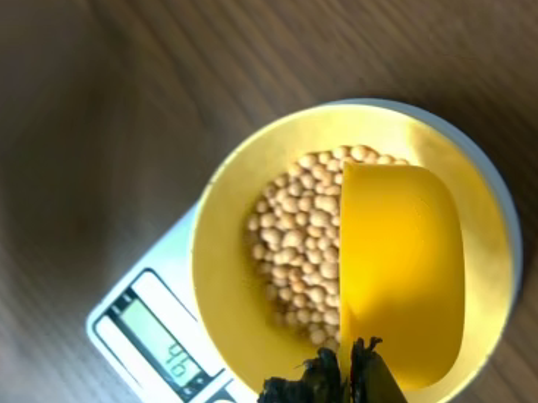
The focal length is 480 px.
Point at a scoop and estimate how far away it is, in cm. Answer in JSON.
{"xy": [402, 273], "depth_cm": 11.4}
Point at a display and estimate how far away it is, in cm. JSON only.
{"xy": [138, 318], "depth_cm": 25.5}
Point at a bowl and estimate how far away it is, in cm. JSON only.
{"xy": [263, 350], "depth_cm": 19.7}
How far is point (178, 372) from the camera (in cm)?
25.5
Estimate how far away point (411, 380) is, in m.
0.114
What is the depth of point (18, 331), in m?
0.285
